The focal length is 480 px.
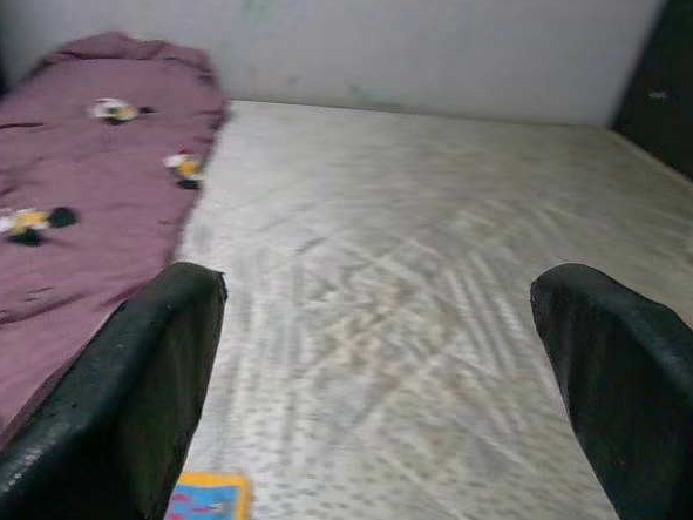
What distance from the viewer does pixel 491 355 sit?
25.51 inches

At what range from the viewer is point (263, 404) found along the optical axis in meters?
0.545

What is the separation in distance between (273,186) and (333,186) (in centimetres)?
12.4

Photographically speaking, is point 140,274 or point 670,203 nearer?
point 140,274

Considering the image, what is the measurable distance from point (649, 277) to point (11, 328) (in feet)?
3.206

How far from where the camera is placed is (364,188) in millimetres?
1007

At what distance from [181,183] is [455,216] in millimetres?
534

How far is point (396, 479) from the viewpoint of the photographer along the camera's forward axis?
0.489 metres

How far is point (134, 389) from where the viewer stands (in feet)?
0.204

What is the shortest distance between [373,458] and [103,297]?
39.4 centimetres

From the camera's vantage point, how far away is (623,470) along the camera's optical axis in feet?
0.245

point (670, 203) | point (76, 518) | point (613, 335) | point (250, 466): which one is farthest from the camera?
point (670, 203)

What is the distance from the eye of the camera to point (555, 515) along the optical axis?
18.76 inches

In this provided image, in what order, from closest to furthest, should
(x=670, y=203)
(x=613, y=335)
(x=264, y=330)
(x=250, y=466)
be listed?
1. (x=613, y=335)
2. (x=250, y=466)
3. (x=264, y=330)
4. (x=670, y=203)

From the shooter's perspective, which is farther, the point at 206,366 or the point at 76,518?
the point at 206,366

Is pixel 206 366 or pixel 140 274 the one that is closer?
pixel 206 366

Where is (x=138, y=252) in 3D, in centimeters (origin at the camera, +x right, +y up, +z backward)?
(-30.6, 1.0, -70.4)

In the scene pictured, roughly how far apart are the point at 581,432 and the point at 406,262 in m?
0.722

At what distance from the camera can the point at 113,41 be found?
1226 millimetres

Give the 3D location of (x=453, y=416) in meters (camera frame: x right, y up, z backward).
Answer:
(0.123, -0.180, -0.559)

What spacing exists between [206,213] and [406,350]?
0.448 m

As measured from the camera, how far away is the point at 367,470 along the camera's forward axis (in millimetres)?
494

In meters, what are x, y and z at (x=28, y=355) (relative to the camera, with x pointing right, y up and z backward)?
(-0.358, -0.107, -0.538)
